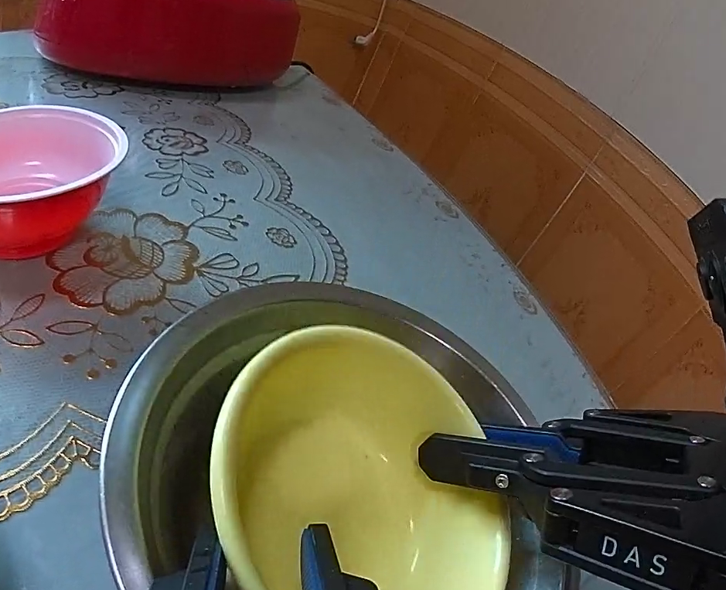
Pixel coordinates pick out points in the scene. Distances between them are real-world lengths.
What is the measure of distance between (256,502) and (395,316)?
99mm

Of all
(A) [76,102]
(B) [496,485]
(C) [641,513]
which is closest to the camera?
(C) [641,513]

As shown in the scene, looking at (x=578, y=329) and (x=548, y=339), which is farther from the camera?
(x=578, y=329)

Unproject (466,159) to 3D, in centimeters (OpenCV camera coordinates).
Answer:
(30.5, -39.5, 131.1)

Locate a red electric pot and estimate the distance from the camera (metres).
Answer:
[163, 19], 0.397 metres

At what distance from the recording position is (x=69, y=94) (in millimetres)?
378

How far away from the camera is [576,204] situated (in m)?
1.061

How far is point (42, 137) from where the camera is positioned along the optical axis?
0.770 ft

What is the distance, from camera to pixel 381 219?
1.297 feet

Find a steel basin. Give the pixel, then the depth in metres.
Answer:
(171,367), 0.138 metres

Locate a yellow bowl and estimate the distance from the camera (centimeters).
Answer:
(341,460), 17.1 centimeters

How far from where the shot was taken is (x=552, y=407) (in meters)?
0.319

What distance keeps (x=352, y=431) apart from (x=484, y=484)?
55 mm

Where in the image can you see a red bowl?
(24, 182)

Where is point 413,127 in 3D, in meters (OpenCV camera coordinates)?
(0.177, -0.541, 1.458)

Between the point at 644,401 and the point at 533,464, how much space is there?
3.238ft

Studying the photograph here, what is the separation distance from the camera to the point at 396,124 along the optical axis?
1516 millimetres

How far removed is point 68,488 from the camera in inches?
5.56

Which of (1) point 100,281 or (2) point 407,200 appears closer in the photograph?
(1) point 100,281

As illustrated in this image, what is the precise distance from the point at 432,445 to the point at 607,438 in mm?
73

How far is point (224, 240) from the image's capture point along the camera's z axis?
28.8cm
